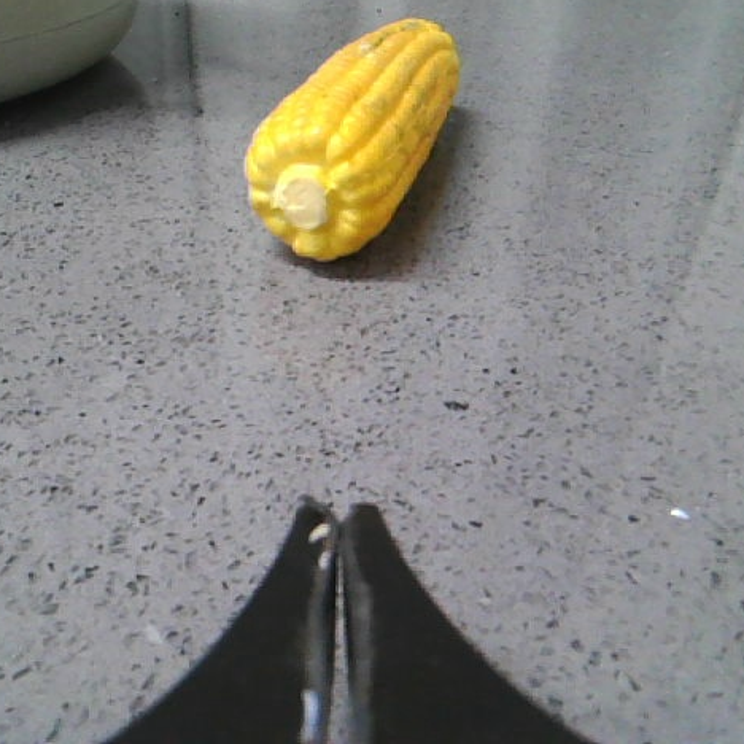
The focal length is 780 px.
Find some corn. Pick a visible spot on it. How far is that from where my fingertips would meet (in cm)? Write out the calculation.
Where the fingertips would meet: at (346, 557), depth ≈ 11.7 cm
Corn: at (355, 134), depth ≈ 23.0 cm
Ahead = object depth - fingertip depth = 23.0 - 11.7 = 11.3 cm
Right of the fingertips ≈ 0.3 cm
Down from the fingertips ≈ -9.4 cm
Straight-line distance = √(ahead² + right² + down²) = √(11.3² + 0.3² + (-9.4)²) = 14.7 cm
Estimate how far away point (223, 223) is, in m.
0.27
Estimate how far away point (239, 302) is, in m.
0.23
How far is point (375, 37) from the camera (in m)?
0.29
